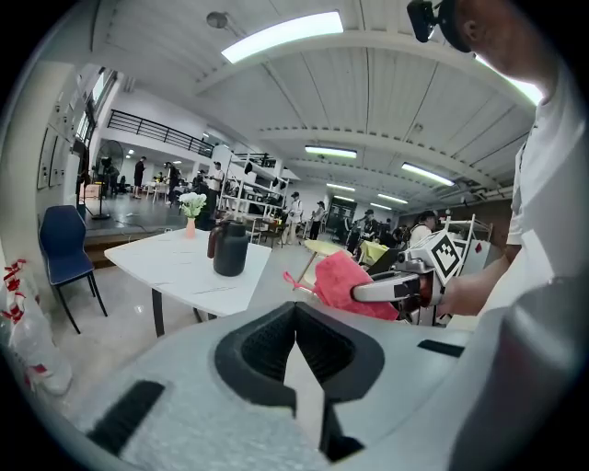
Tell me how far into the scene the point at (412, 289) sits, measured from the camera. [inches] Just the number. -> 6.4
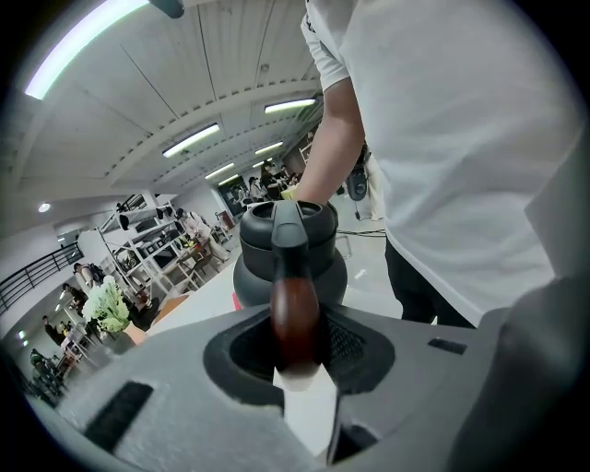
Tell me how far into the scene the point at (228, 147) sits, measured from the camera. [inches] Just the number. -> 156.0
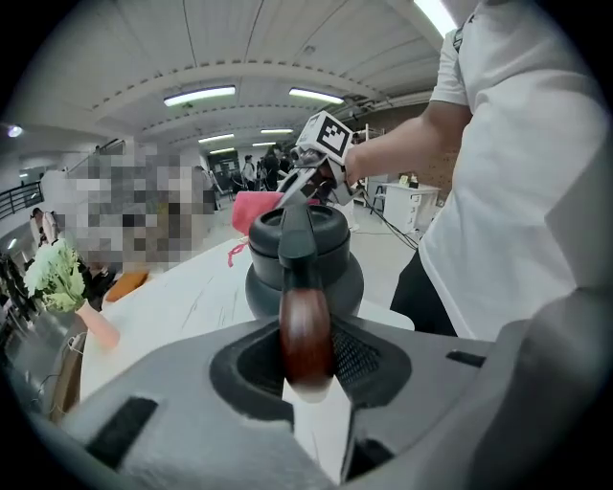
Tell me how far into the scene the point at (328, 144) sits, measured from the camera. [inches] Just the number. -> 7.7
